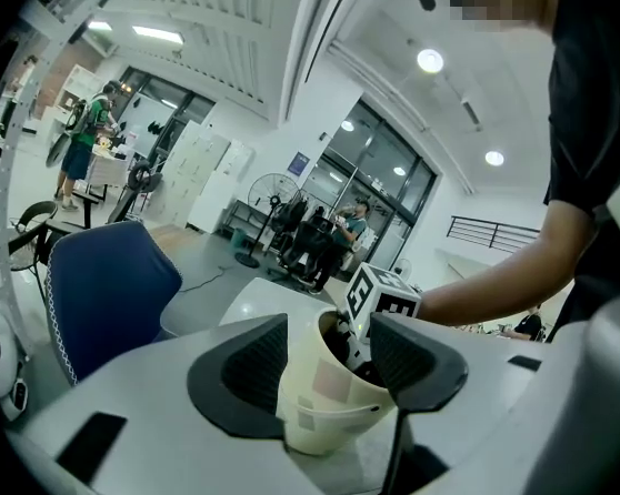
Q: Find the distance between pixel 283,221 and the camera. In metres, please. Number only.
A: 3.29
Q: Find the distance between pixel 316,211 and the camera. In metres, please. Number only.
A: 3.41
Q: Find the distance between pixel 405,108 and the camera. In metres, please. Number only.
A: 3.00
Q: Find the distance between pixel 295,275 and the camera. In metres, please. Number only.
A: 2.89
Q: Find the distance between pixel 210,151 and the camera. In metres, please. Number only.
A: 2.44
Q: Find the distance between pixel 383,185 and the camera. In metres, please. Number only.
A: 4.15
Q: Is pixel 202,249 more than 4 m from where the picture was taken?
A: no
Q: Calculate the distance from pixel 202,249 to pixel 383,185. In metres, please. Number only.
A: 4.39
